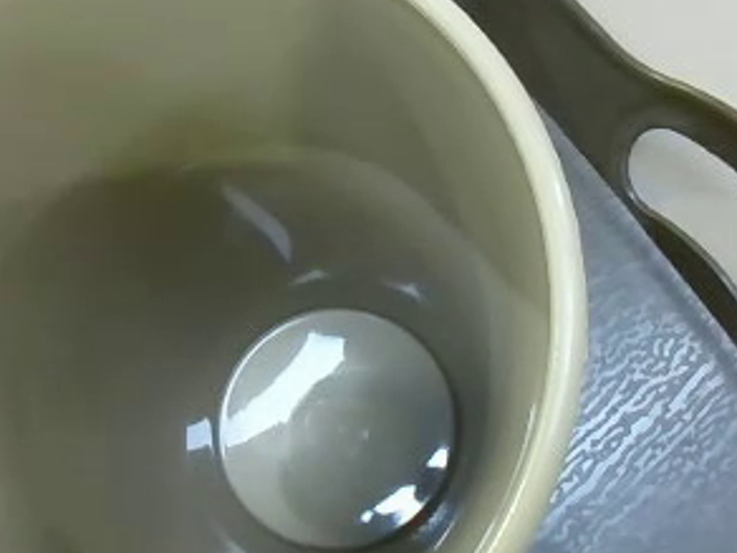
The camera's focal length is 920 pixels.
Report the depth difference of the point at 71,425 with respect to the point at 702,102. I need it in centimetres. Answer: -7.3
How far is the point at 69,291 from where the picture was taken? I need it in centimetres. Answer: 13.9
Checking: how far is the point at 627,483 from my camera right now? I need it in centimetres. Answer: 22.6
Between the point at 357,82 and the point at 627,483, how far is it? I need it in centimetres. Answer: 15.6
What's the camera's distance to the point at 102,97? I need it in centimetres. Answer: 11.7
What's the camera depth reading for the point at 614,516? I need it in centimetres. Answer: 22.5
